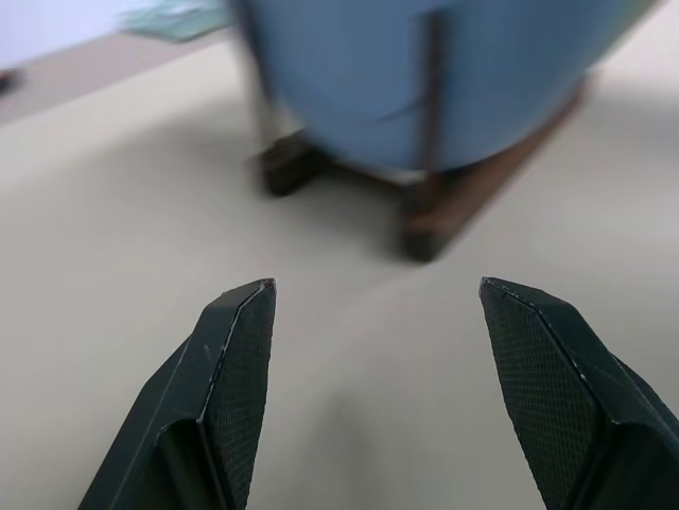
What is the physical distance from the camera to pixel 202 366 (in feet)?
0.214

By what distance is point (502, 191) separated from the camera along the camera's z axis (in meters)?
0.214

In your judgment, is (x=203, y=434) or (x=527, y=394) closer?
(x=203, y=434)

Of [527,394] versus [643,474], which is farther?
[527,394]

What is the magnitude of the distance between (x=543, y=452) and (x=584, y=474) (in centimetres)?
1.1

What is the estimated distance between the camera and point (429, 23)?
12.8 cm

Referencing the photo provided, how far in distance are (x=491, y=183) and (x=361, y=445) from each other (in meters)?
0.137

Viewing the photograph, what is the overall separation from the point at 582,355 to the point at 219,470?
59mm

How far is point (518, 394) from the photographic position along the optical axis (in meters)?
0.083

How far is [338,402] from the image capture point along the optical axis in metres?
0.122

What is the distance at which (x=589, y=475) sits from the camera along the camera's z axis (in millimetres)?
62

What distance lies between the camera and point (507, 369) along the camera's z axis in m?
0.089

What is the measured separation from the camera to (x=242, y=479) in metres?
0.071

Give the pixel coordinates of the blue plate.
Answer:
(361, 64)

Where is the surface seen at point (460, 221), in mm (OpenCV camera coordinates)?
(53, -15, 184)

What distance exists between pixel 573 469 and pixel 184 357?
64 millimetres

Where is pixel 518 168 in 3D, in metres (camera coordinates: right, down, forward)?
(0.093, -0.046, 0.217)

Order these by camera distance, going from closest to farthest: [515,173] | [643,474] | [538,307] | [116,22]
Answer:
[643,474], [538,307], [515,173], [116,22]
